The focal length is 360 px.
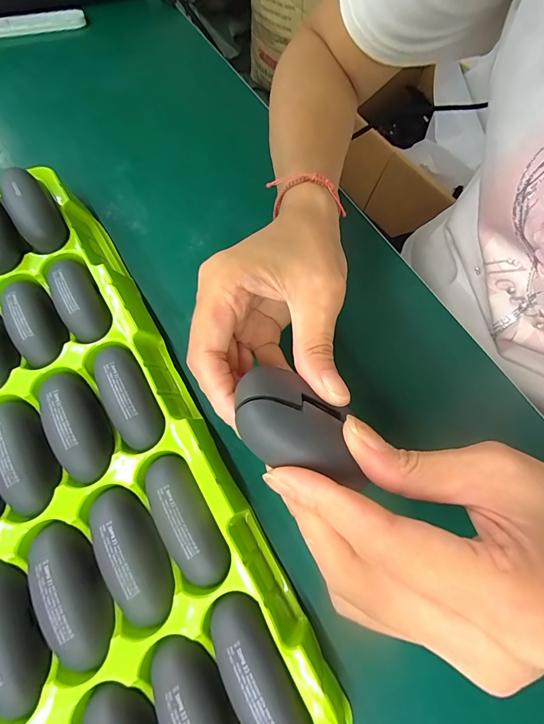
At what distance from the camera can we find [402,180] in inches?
30.09

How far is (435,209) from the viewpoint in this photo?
2.549ft

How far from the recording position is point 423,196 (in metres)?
0.772

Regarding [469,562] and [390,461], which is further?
[390,461]

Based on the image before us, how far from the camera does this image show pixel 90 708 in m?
0.162

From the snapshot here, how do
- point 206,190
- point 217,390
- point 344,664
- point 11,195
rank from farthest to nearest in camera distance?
1. point 206,190
2. point 11,195
3. point 344,664
4. point 217,390

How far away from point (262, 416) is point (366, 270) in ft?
0.697

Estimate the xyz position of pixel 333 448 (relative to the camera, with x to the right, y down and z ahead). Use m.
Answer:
(0.025, 0.035, 0.146)

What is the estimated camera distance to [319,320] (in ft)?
0.551

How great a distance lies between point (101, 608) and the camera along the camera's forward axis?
17.4 cm

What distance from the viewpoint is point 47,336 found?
0.713 ft

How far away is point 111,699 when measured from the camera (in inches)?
6.42

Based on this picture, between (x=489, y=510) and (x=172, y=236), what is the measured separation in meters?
0.265

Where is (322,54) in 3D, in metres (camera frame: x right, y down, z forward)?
(0.040, -0.242, 0.275)

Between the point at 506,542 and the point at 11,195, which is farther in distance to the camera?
the point at 11,195

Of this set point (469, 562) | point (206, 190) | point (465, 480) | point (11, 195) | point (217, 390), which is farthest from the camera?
point (206, 190)

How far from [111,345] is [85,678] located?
0.523 ft

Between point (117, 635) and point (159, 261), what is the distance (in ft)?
0.745

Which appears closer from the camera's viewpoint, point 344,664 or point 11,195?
point 344,664

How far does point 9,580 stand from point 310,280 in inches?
8.11

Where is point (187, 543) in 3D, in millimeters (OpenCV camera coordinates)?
(-40, 86, 176)

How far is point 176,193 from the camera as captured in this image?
30.0cm

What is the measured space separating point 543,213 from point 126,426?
0.283m
